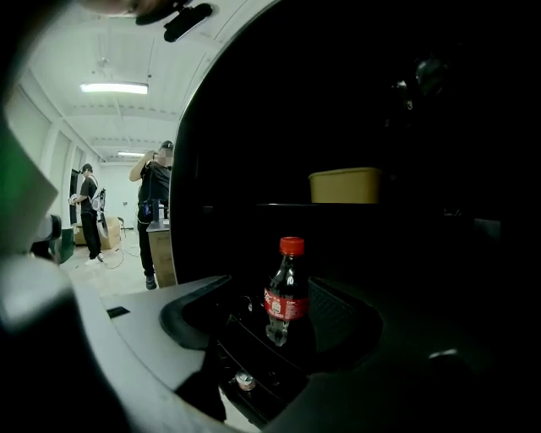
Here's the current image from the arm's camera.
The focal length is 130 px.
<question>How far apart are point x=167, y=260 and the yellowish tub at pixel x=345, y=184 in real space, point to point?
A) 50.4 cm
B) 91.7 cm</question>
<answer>B)</answer>
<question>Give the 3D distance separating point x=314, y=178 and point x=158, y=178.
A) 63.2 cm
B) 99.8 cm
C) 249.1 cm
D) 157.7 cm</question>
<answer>D)</answer>
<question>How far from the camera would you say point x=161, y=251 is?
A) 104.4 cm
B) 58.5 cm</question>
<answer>B)</answer>
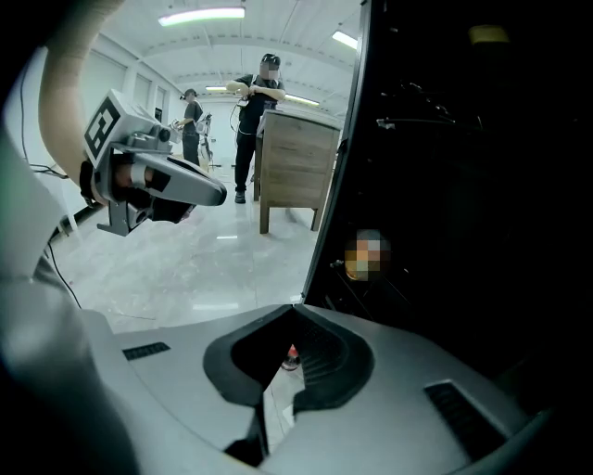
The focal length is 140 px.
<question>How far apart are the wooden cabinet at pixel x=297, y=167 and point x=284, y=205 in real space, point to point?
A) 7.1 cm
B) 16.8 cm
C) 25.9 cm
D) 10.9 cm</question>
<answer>C)</answer>
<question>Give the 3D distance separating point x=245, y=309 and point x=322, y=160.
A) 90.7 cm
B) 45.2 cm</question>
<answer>A)</answer>
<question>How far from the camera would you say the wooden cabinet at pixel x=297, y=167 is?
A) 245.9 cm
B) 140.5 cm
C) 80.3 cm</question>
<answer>C)</answer>
